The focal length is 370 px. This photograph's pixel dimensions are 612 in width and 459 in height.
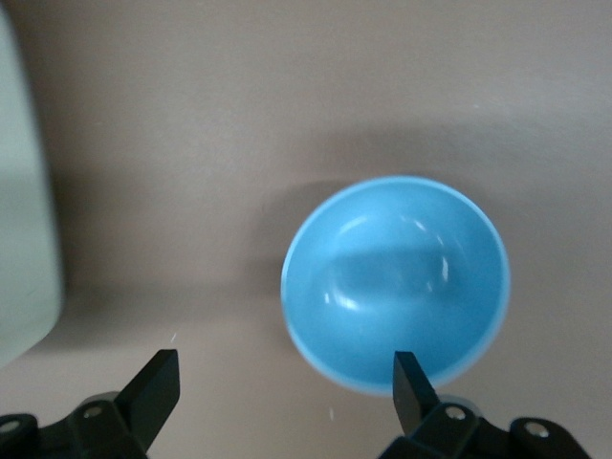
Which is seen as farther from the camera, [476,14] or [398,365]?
[476,14]

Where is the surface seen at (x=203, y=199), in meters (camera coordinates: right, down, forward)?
(-0.072, -0.023, 0.250)

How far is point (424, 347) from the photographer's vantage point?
0.244 meters

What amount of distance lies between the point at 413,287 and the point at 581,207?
5.10 inches

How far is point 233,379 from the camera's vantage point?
27.9 cm

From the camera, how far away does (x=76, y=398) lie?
281 millimetres

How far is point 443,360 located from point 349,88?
0.184 meters

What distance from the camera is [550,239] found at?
25.8cm

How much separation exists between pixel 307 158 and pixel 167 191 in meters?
0.097

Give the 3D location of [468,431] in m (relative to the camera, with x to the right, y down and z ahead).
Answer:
(0.042, 0.052, 0.097)

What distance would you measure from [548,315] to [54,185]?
1.180 feet

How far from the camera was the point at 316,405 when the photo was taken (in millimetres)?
284

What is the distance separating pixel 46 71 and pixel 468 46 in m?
0.267

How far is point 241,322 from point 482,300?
0.165 m

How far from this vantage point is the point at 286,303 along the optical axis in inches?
8.92

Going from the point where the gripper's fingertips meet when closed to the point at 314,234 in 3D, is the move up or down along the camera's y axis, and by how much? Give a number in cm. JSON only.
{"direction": "up", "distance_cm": 6.2}

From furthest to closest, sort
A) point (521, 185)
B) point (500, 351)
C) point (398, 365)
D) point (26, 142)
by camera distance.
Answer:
point (500, 351), point (521, 185), point (26, 142), point (398, 365)

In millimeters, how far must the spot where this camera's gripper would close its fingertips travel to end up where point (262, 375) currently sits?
125

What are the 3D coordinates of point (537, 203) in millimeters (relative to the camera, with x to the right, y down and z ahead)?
(157, -21, 253)

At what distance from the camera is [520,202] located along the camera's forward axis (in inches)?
9.94

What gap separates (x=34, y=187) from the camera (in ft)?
0.739

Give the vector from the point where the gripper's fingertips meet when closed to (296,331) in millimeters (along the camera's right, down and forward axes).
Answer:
(3, -3, 62)

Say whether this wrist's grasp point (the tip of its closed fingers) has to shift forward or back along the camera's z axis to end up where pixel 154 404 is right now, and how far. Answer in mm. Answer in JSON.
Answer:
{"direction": "back", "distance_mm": 37}

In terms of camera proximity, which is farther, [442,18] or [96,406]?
[442,18]

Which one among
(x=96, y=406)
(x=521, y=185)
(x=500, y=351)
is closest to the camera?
(x=96, y=406)

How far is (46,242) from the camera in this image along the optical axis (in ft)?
0.770

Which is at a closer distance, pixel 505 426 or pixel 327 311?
pixel 327 311
